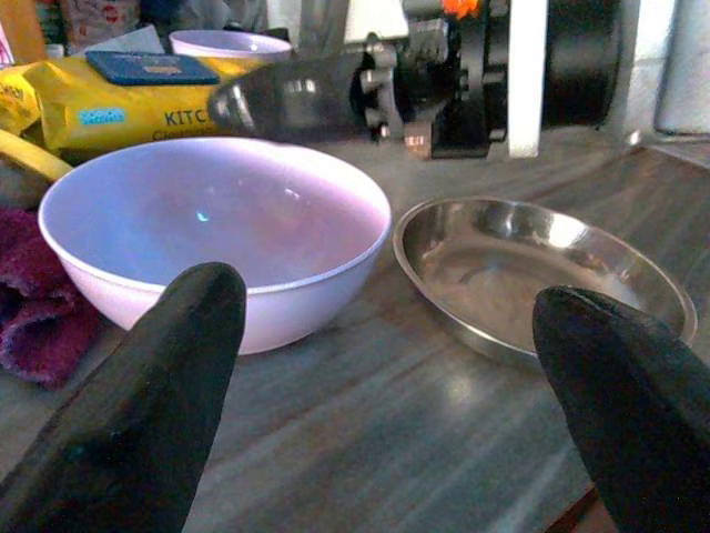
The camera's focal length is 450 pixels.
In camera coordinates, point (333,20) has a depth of 27.8 inches.
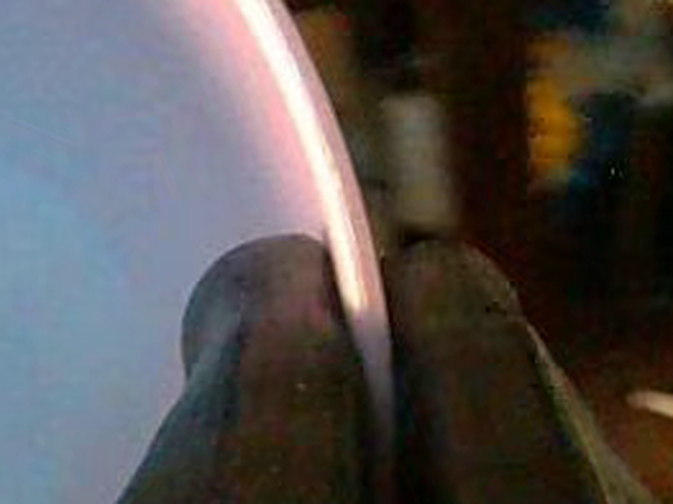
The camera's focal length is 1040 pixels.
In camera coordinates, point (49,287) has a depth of 4.9 inches.
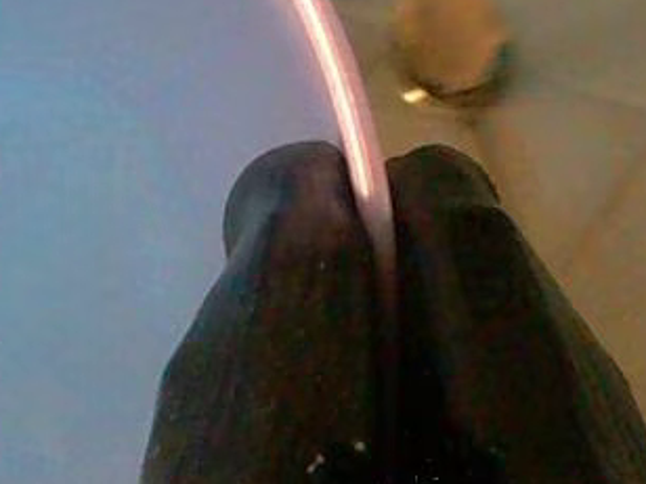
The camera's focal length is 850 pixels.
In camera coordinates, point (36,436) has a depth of 5.2 inches.
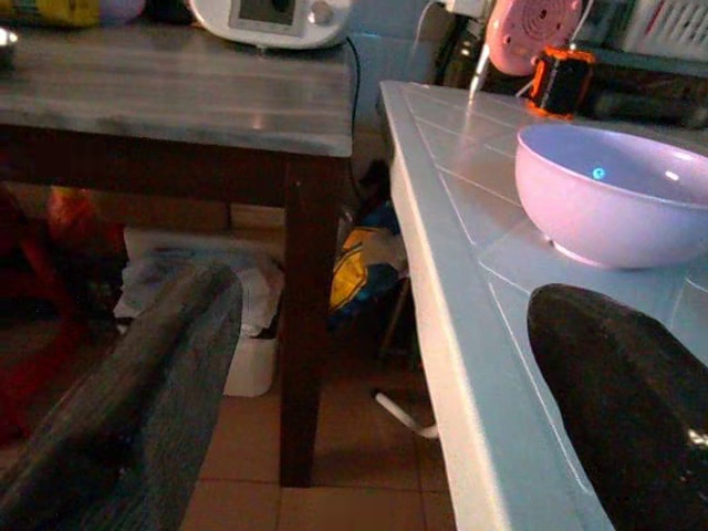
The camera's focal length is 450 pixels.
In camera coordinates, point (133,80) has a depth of 20.8 inches.
